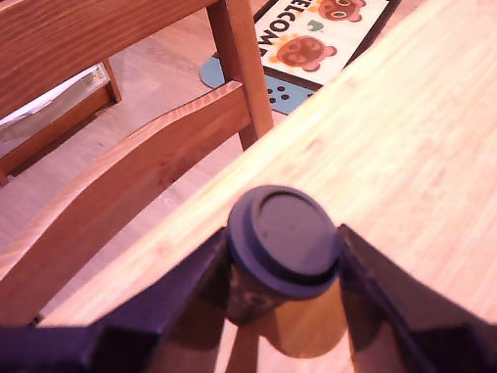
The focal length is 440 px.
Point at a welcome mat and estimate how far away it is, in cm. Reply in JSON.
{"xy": [310, 29], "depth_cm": 152.8}
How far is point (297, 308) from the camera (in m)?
0.155
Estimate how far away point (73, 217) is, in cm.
33.2
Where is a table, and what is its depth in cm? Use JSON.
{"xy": [457, 128], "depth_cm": 21.2}
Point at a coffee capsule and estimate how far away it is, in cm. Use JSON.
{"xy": [284, 235], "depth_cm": 12.0}
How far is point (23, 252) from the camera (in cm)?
30.3
